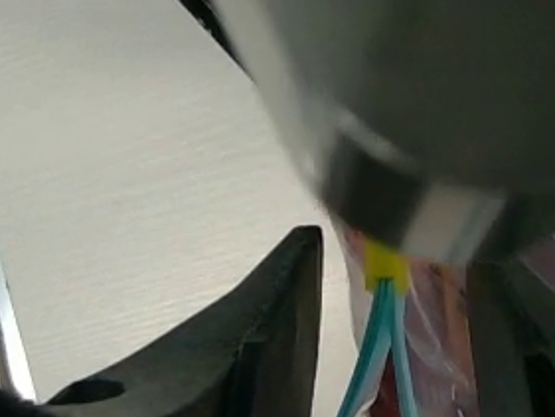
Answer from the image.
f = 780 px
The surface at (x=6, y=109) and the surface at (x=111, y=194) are 68 mm apart.
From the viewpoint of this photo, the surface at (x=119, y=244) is 404 mm away.
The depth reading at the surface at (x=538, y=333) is 91 mm.
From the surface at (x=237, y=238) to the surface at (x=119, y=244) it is 59 mm.
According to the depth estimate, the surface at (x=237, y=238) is 394 mm from the camera.
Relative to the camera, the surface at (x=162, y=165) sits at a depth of 398 mm.
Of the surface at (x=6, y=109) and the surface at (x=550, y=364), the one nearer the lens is the surface at (x=550, y=364).
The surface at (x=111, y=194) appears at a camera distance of 403 mm.
